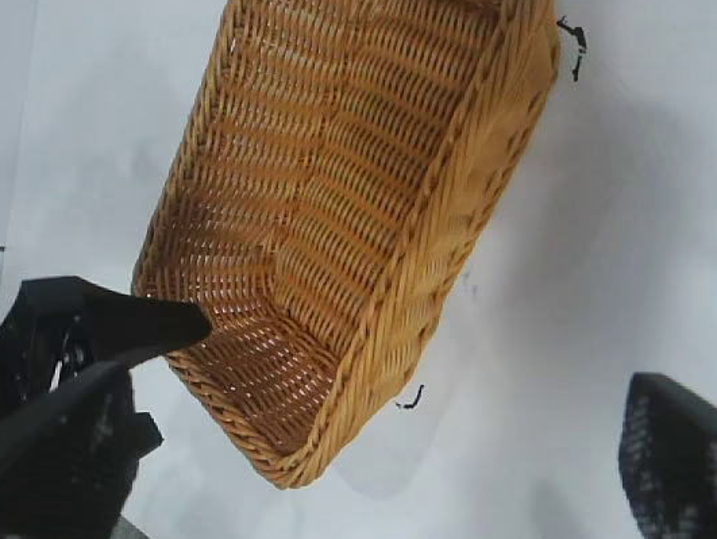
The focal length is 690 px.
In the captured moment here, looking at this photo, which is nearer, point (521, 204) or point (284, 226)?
point (521, 204)

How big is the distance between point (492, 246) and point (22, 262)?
507mm

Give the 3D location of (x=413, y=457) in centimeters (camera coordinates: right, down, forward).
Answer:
(3.0, 10.2, 38.3)

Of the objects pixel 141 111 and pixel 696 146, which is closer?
pixel 696 146

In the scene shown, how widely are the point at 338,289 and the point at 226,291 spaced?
7.0cm

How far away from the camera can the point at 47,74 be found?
66.8 cm

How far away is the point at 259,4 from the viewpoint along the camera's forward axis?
0.368 metres

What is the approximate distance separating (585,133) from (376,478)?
0.220 metres

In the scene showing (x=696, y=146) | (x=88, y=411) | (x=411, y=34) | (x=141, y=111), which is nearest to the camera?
(x=88, y=411)

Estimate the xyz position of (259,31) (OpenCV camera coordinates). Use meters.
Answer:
(-0.054, -0.130, 0.374)

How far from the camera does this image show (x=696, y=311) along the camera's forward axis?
0.963 ft

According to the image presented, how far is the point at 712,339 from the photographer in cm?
28.9

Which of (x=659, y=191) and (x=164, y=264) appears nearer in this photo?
(x=659, y=191)

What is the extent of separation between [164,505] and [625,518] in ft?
1.117

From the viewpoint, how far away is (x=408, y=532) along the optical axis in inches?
15.08

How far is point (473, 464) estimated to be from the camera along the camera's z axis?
1.176ft

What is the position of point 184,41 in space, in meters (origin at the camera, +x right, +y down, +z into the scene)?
(-0.134, -0.176, 0.533)

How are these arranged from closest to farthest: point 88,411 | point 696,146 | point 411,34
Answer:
1. point 88,411
2. point 696,146
3. point 411,34

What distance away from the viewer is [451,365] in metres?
0.369

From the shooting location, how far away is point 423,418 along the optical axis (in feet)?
1.244

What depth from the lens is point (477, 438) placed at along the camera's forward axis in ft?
1.172

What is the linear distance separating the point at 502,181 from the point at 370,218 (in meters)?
0.091

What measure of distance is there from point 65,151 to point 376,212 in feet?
1.221
